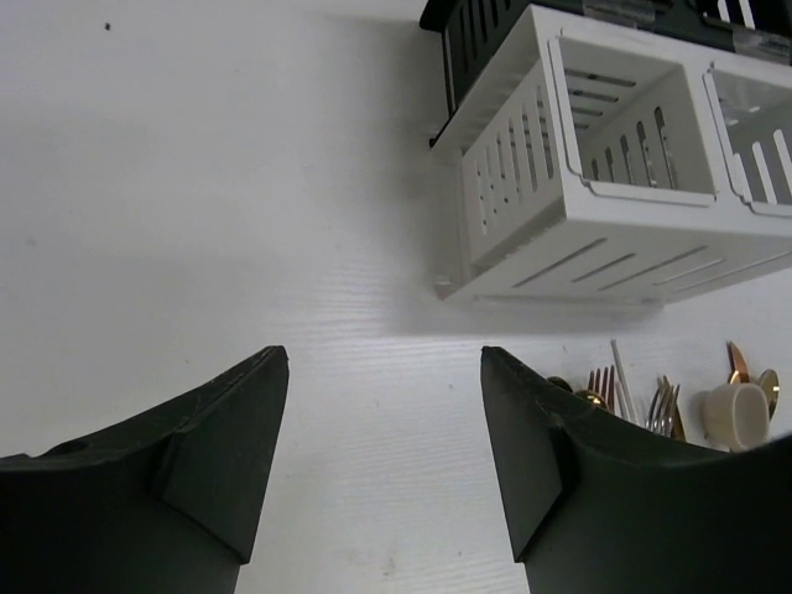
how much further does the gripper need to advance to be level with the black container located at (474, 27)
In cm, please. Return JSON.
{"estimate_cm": 23.4}
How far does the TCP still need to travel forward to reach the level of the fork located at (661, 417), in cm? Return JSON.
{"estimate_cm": 7.0}
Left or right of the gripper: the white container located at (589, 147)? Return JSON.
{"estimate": "right"}
